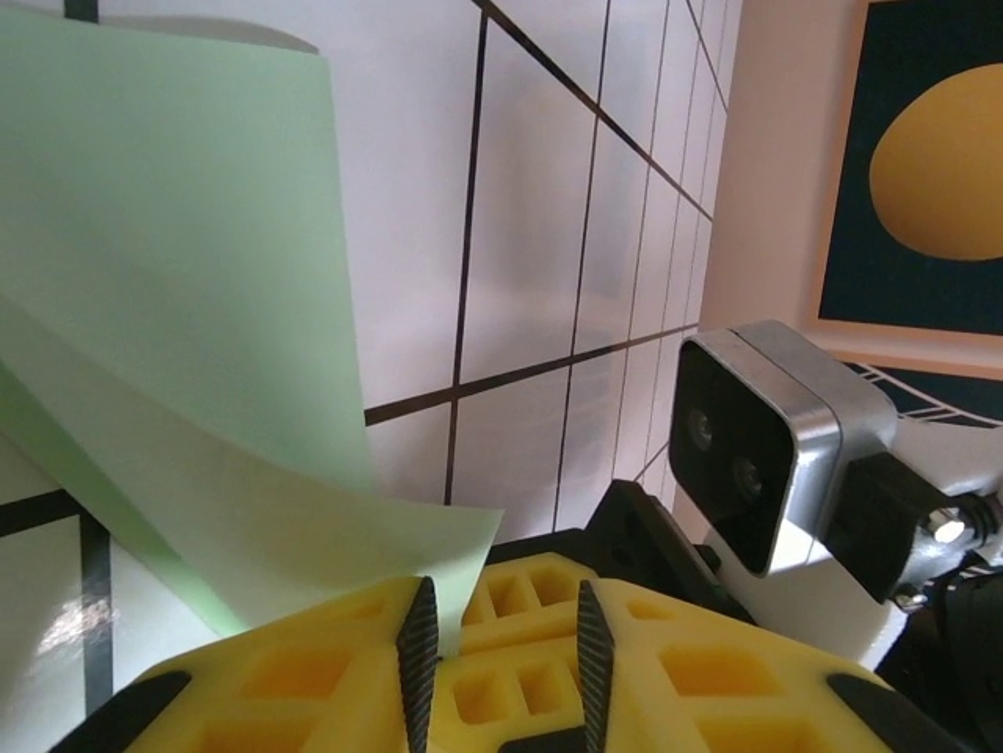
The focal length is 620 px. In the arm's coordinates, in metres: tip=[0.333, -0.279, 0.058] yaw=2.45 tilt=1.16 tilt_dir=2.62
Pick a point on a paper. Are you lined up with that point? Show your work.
Paper: pixel (179, 338)
Spot straight below the gripper: (266, 536)
Gap right in the picture ≈ -0.011 m
Gap up in the picture ≈ 0.039 m
Picture right, in the arm's axes = (cos(yaw), sin(yaw)) = (cos(2.45), sin(2.45)) = (-0.770, 0.638)
Picture up, in the arm's axes = (-sin(yaw), cos(yaw)) = (-0.638, -0.770)
Move = gap right × picture right + gap up × picture up = -0.011 × (-0.770, 0.638) + 0.039 × (-0.638, -0.770) = (-0.016, -0.037) m
New position = tip + move = (0.333, -0.279) + (-0.016, -0.037) = (0.317, -0.316) m
Length of the move = √((-0.016)² + (-0.037)²) = 0.040 m
Lined up (within 0.02 m)? 0.040 ≥ 0.02, so no
